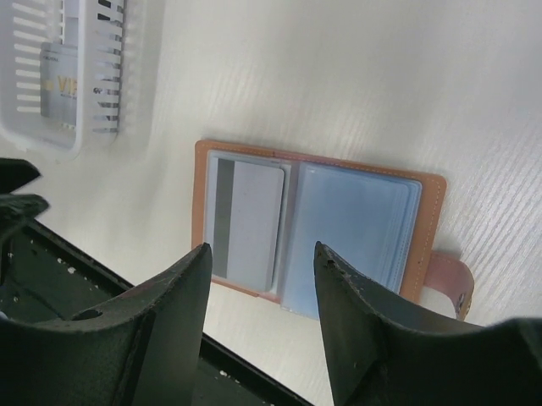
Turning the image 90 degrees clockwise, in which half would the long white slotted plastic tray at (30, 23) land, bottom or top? Top
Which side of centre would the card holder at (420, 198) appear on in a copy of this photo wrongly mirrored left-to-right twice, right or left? Right
